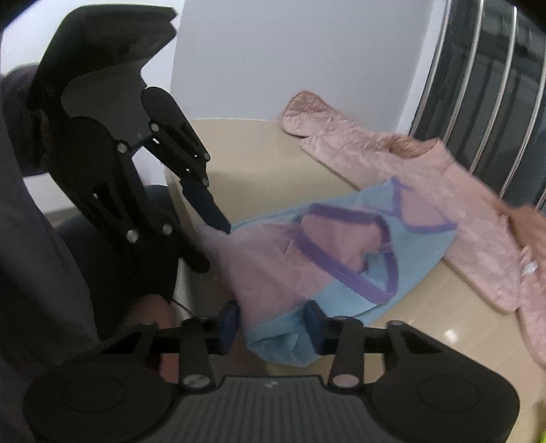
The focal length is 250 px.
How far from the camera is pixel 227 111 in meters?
0.581

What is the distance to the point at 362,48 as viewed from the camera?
590 mm

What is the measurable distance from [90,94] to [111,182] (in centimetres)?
6.0

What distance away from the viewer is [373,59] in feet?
2.085

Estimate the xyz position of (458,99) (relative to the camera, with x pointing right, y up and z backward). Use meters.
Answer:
(0.624, 0.498, -0.575)

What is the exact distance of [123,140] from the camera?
131mm

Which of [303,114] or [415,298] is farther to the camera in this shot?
[303,114]

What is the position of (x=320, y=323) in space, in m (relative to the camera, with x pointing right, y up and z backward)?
(0.019, -0.031, -0.098)

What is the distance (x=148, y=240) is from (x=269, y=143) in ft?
1.321

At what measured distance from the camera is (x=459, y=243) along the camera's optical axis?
1.069ft

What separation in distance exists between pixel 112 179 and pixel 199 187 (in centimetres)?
8.6

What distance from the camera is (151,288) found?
0.154 m

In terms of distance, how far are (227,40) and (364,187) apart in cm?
47.2

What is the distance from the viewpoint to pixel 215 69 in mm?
489

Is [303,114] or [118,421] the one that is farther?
[303,114]

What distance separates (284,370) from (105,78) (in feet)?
0.721

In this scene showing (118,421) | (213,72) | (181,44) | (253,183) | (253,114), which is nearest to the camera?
(118,421)

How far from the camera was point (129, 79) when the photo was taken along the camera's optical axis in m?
0.124

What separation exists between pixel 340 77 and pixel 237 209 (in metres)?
0.661

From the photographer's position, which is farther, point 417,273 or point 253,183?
point 253,183

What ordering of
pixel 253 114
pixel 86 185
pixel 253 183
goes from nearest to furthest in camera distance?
pixel 86 185, pixel 253 183, pixel 253 114

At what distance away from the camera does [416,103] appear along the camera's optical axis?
79.2 cm

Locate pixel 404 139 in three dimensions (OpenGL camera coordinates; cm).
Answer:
(40.1, 32.6, -65.0)
